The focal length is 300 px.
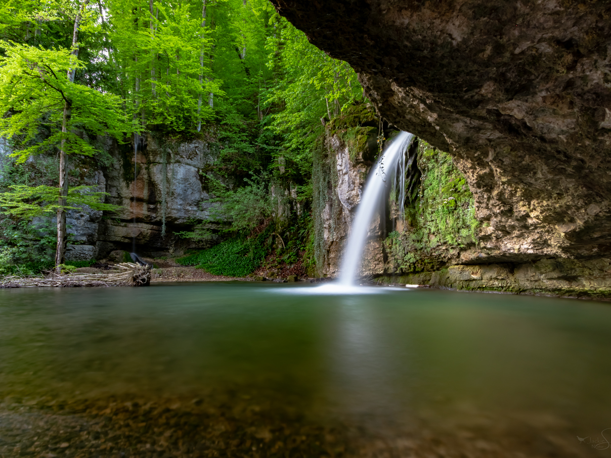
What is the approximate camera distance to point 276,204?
15.1m

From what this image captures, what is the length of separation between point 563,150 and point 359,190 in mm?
6302

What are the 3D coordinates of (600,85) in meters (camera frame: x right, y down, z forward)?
(2.38, -1.17, 2.62)

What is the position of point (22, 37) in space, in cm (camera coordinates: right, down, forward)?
(-1341, -907, 1352)

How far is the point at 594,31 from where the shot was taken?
2.32m

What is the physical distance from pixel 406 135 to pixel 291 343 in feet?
25.2

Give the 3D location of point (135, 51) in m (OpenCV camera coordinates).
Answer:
(-9.19, -9.56, 15.77)

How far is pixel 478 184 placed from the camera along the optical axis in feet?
17.6

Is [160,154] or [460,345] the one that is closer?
[460,345]

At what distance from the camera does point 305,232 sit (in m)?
13.9

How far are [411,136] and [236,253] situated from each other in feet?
33.9

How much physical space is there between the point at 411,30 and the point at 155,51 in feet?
57.6

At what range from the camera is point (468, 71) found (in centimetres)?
265

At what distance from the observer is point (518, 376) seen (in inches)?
87.1

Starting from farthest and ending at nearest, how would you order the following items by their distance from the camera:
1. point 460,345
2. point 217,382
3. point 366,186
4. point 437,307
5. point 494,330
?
point 366,186
point 437,307
point 494,330
point 460,345
point 217,382

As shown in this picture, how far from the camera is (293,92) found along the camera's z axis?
1126 cm

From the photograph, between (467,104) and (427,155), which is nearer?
(467,104)

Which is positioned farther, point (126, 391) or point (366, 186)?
point (366, 186)

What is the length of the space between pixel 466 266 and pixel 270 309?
18.0 feet

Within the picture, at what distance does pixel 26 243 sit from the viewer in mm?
10791

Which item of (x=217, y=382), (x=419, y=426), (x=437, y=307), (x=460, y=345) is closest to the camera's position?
(x=419, y=426)

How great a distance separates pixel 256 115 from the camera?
19.7 meters

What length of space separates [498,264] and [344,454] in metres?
7.57
